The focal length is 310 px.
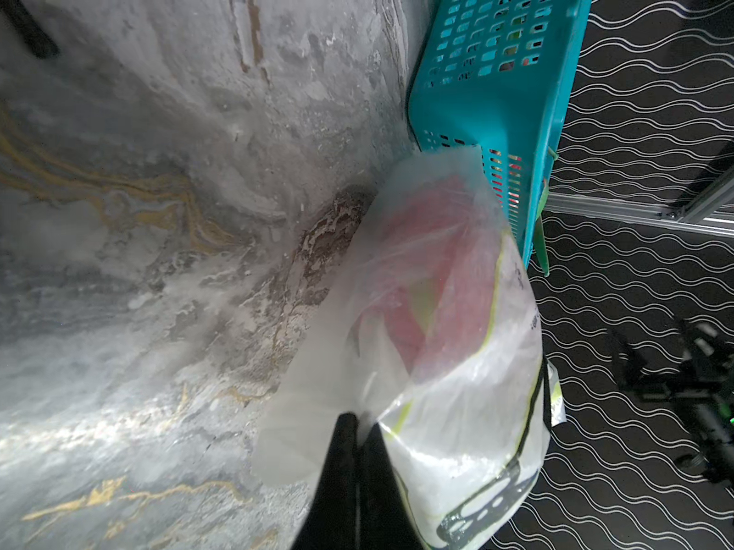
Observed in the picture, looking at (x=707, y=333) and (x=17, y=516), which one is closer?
(x=17, y=516)

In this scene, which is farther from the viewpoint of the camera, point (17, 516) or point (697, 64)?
point (697, 64)

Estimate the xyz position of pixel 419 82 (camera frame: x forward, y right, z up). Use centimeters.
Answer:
(23.1, 4.0, 13.9)

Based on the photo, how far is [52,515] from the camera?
9.9 centimetres

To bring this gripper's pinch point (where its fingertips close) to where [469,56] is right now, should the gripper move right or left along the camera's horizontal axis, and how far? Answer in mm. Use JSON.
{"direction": "right", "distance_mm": 71}

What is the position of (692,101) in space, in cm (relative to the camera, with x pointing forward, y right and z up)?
(48.3, 51.6, 25.8)

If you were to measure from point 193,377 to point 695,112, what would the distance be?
2.529 feet

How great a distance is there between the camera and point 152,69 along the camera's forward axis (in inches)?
3.64

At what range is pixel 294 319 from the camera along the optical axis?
0.182 metres

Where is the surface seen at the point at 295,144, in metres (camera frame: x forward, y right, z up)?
(0.151, -0.036, 0.061)

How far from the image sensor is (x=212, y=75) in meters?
0.108

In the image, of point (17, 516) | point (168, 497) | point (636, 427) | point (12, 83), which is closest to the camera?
point (12, 83)

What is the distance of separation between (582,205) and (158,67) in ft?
3.255

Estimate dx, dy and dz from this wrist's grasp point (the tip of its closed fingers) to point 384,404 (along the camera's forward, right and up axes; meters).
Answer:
(0.006, 0.007, 0.006)

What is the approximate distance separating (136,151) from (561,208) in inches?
39.10

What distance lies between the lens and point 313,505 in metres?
0.065

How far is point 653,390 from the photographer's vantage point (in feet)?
1.550

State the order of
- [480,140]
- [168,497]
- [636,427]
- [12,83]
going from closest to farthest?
[12,83]
[168,497]
[480,140]
[636,427]

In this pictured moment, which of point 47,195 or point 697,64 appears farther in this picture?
point 697,64

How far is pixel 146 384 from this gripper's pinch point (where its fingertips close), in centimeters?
8.3

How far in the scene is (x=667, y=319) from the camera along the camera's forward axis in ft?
2.350

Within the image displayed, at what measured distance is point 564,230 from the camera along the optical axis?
0.855 meters

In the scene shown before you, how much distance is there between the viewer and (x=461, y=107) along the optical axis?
0.207 metres

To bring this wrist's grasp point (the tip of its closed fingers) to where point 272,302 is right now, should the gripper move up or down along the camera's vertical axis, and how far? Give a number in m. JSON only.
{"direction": "up", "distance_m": 0.033}

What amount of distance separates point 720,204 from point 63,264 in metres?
0.981

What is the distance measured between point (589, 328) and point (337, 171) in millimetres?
834

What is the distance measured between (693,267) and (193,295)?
40.31 inches
